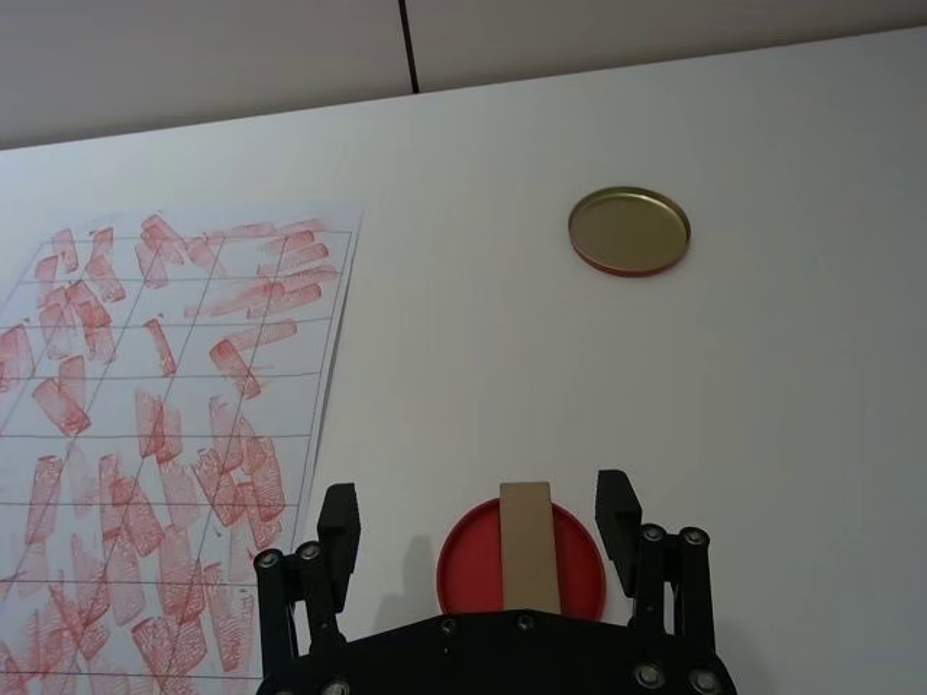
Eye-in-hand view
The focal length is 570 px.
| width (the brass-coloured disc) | 2.6 inches |
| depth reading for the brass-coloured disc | 12.4 inches |
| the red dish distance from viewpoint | 8.9 inches |
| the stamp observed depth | 7.7 inches |
